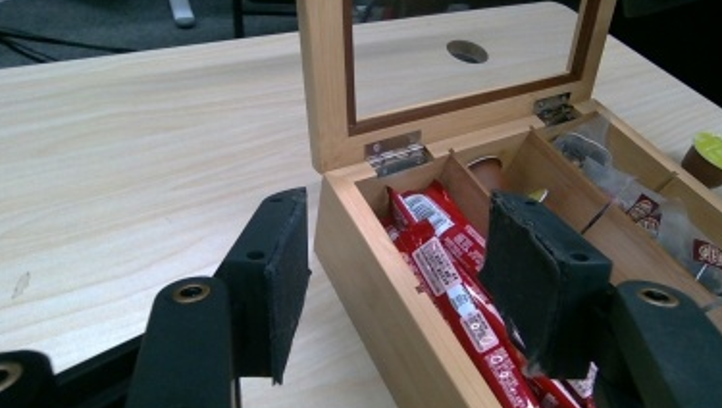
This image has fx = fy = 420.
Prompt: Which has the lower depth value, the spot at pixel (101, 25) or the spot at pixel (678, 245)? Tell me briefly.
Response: Closer: the spot at pixel (678, 245)

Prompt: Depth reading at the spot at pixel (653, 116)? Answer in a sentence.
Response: I'd say 45.4 cm.

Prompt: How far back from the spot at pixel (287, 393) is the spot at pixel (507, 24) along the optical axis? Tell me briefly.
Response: by 4.4 cm

